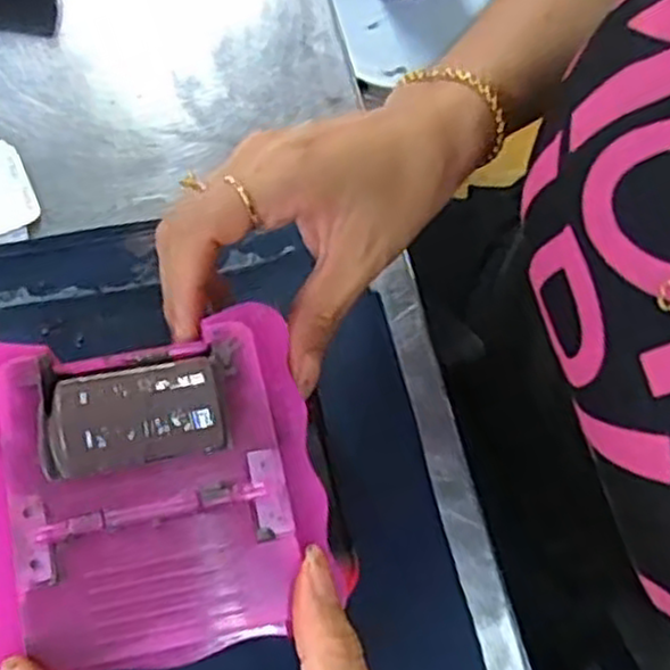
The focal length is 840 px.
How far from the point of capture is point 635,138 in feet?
0.82

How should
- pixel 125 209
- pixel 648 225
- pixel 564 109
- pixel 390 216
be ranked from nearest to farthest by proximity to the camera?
pixel 648 225 → pixel 564 109 → pixel 390 216 → pixel 125 209

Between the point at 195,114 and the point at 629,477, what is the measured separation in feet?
0.98

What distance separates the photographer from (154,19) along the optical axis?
2.253 ft

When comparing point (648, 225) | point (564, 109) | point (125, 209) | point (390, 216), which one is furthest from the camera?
point (125, 209)

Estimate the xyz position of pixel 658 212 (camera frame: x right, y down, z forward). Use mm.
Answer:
(90, -35, 245)

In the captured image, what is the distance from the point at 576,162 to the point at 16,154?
0.945ft

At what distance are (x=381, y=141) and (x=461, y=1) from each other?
77.3 centimetres

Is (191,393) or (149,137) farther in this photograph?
(149,137)

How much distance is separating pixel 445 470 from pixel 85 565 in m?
0.20

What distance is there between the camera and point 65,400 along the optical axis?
0.862 feet

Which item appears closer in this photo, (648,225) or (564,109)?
(648,225)

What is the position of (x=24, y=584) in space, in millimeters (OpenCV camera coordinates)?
(-92, 73, 243)

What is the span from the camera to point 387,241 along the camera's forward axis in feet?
1.01

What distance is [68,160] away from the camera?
1.411 ft

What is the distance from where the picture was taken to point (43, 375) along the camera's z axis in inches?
10.41

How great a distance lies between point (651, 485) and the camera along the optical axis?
0.26 meters

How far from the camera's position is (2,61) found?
43.8 centimetres

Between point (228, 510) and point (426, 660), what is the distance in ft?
0.50

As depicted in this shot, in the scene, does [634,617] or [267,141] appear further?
[634,617]

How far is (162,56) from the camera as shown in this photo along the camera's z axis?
0.71 metres

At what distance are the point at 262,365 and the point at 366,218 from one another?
0.07 metres

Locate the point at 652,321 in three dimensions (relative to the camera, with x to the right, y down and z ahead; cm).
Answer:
(9.0, -0.4, 24.9)
